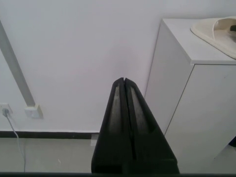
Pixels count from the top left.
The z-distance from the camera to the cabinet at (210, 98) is 39.4cm.
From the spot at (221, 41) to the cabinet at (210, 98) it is 13.4cm.
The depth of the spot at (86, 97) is 75.1cm.
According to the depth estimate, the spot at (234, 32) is 41.7cm from the camera.
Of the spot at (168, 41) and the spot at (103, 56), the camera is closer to the spot at (168, 41).
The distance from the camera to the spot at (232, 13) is 53.6cm.
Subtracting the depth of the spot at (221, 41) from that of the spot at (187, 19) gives 14.3cm.
